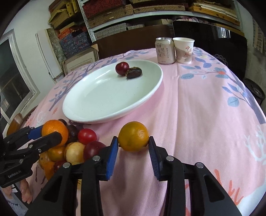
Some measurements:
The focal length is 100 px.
(1) The small yellow-orange citrus fruit at (133, 136) width, in millimetres?
Solution: 36mm, roughly.
(2) How far apart are the plate at (99, 99) and the small yellow-orange citrus fruit at (133, 136) in real space, point to point, in millimetres?
Solution: Around 156mm, point to point.
(3) How far does the small yellow-orange citrus fruit at (133, 136) lie from the point of view of this shot, in millimetres?
Solution: It's 111mm away.
